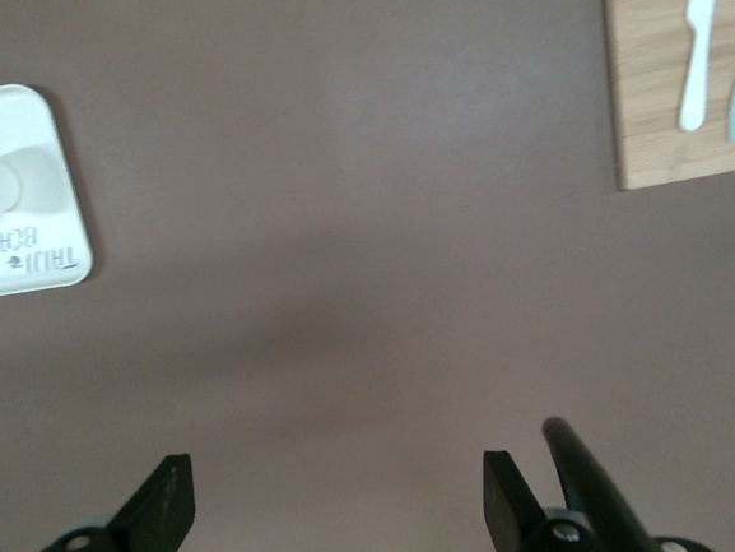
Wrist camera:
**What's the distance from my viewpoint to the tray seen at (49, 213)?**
21.9 inches.

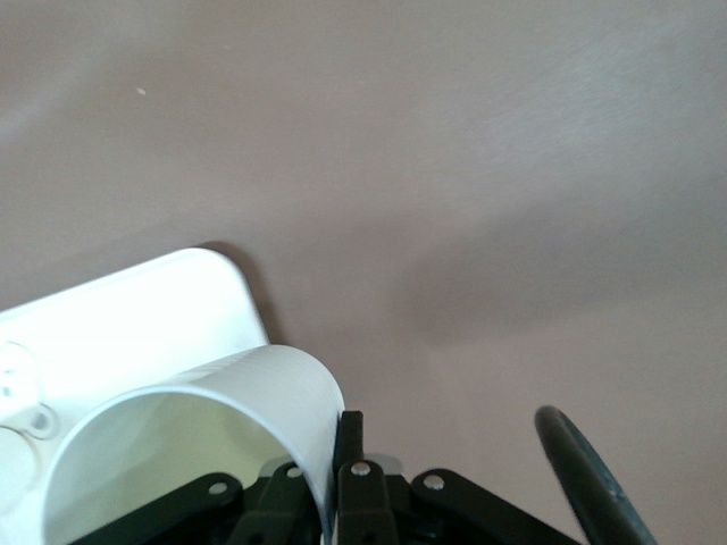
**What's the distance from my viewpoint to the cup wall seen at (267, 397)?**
4.8 inches.

